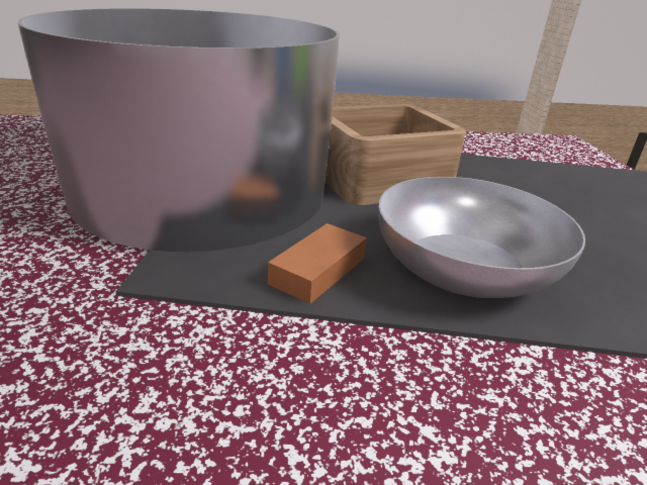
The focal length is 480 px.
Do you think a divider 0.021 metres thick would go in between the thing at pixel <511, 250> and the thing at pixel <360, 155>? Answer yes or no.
yes
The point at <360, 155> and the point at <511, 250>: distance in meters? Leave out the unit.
0.118
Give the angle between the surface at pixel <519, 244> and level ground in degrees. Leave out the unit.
39
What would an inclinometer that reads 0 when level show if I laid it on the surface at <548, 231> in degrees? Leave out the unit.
63
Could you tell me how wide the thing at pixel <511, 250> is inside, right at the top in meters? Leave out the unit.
0.109
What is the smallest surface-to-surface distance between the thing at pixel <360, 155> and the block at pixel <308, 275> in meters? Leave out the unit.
0.063
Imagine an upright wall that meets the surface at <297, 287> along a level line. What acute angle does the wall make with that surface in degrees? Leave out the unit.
0
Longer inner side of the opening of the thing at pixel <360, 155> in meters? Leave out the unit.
0.080
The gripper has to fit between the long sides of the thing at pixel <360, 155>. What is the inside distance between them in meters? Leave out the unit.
0.070
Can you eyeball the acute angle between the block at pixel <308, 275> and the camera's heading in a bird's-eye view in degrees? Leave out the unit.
31
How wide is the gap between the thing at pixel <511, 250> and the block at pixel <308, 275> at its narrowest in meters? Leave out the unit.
0.010
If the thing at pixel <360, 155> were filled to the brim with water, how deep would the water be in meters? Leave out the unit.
0.041
